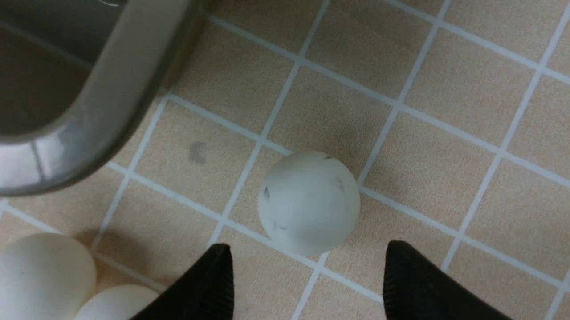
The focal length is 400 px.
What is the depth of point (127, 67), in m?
0.091
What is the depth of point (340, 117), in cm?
18.0
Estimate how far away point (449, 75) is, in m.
0.177
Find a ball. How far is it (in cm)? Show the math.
Pixel: (309, 196)
Endpoints: (308, 151), (308, 255)
Size in the image = 255 − 151 = 104 px
Actual size ≈ 3.9 cm
Distance = focal length × actual size / size in the image = 400 × 3.9 / 104 = 15.0 cm
